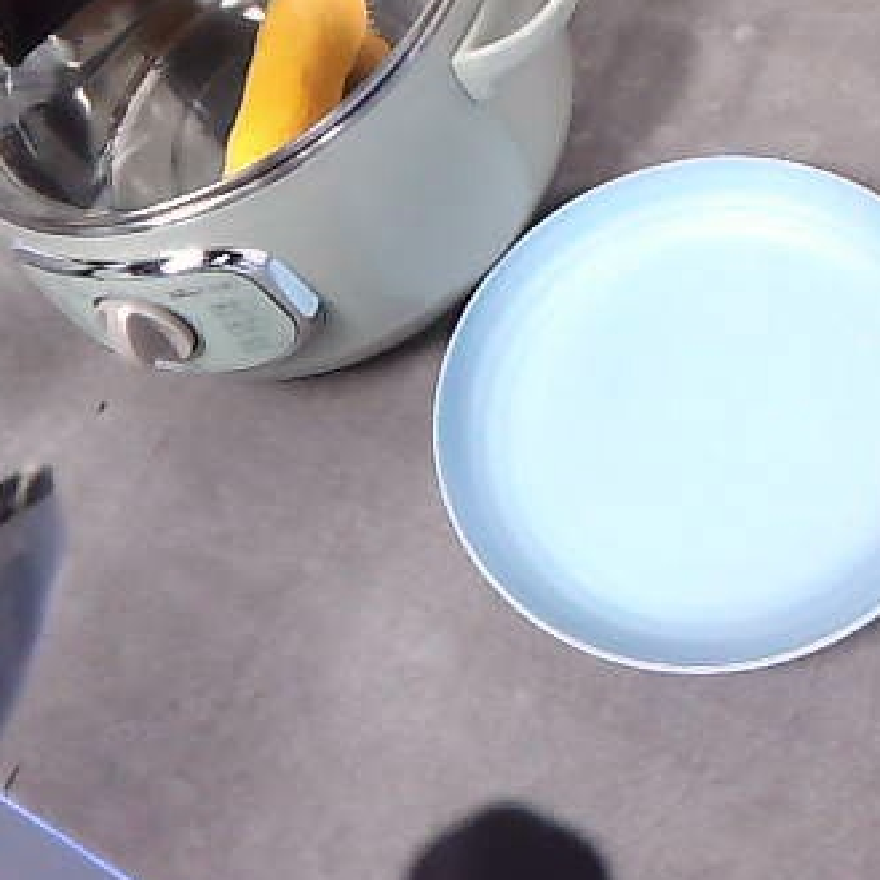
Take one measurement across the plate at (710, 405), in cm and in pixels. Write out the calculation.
True size: about 19.7 cm
Edges: (554, 634), (868, 188)
Size in the image = sqrt((868 - 554)^2 + (634 - 188)^2) = 545 px
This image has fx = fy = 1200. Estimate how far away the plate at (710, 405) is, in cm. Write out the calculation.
Distance = focal length * true size / size in the image = 1200 * 19.7 / 545 = 43.4 cm
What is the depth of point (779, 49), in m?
0.523
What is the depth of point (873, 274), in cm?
44.4
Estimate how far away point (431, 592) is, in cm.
45.1
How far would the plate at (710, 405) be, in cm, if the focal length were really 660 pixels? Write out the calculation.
Distance = focal length * true size / size in the image = 660 * 19.7 / 545 = 23.9 cm
